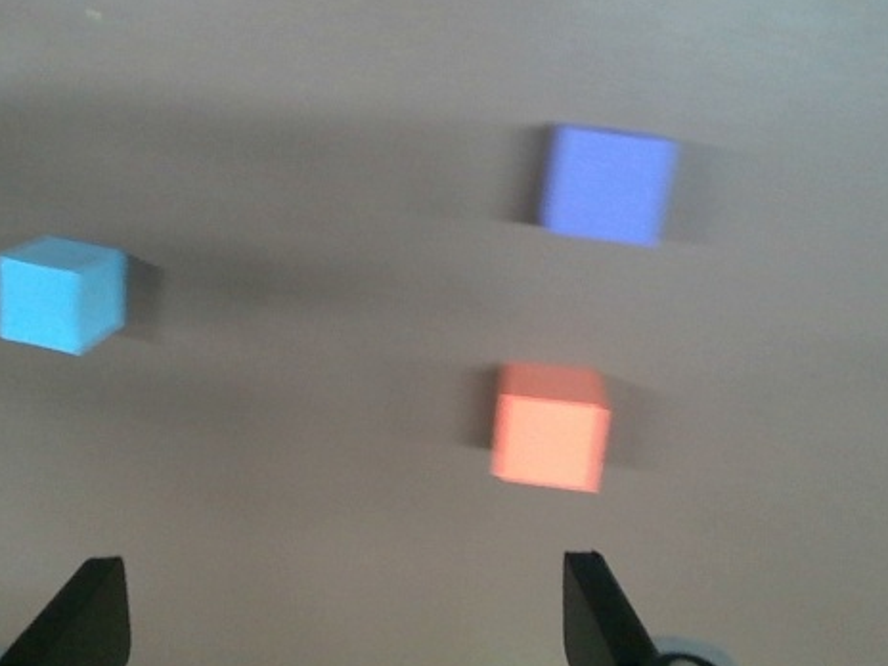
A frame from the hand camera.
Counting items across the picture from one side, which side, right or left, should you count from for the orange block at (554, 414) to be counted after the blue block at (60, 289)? left
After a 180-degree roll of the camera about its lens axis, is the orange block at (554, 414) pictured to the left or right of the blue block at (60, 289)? left
